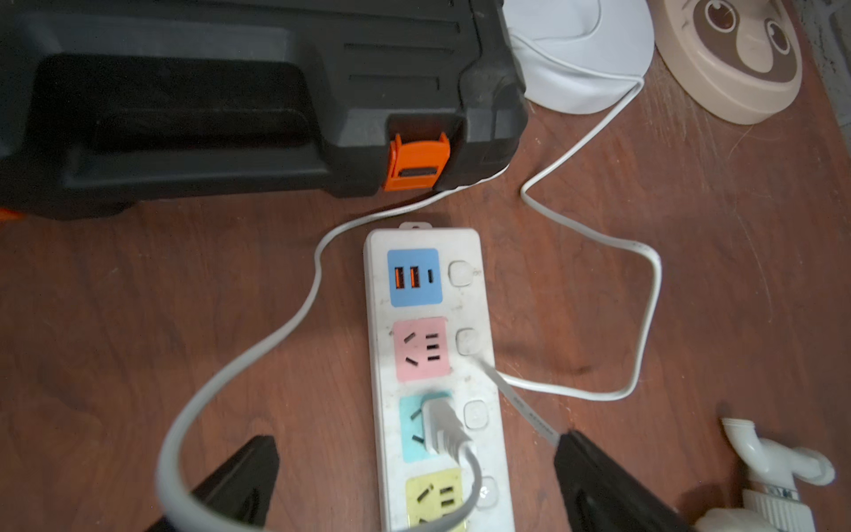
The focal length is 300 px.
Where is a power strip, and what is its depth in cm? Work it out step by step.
Pixel: (427, 296)
Opposite edges: (372, 383), (485, 375)
Size in pixels = √((485 − 372)² + (383 − 375)²) = 113 px
Actual size ≈ 7.1 cm
Depth = focal length × actual size ÷ size in pixels = 300 × 7.1 ÷ 113 = 18.8 cm
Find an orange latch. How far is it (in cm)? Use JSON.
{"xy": [418, 159], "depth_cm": 17.1}
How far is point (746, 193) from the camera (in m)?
0.315
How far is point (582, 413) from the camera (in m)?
0.230
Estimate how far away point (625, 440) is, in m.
0.237
